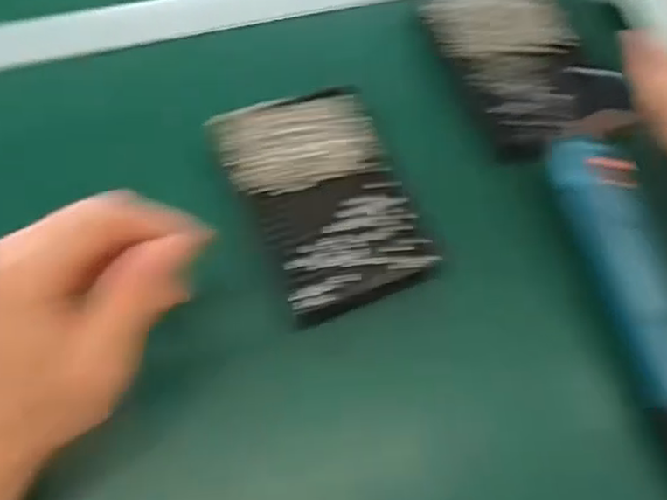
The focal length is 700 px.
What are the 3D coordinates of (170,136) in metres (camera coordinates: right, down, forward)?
(-0.133, -0.093, 0.561)

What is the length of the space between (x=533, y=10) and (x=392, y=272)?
0.777ft

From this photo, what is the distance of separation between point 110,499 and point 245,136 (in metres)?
0.22

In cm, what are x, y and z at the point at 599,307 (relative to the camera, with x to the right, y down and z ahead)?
(15.3, 3.2, 40.6)

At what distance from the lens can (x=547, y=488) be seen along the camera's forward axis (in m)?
0.42

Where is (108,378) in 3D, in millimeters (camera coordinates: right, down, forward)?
(-94, 53, 294)

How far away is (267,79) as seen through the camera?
1.908 feet

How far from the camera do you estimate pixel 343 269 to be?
39.8 cm

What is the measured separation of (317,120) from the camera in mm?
429

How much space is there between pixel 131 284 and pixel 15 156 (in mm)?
247

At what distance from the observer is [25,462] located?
0.999 feet

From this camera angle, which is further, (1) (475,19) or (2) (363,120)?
(1) (475,19)

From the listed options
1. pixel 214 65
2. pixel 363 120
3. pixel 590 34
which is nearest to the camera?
pixel 363 120

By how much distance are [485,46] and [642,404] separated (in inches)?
10.01

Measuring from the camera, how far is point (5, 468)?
301 millimetres

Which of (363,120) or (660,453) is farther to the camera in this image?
(363,120)

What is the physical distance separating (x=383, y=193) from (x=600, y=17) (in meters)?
0.22

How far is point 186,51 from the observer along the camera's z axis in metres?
0.54

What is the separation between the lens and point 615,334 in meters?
0.40

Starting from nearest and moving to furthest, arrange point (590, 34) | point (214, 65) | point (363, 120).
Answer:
point (363, 120)
point (590, 34)
point (214, 65)

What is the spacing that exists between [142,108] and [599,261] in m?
0.35

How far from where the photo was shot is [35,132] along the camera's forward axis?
0.49m
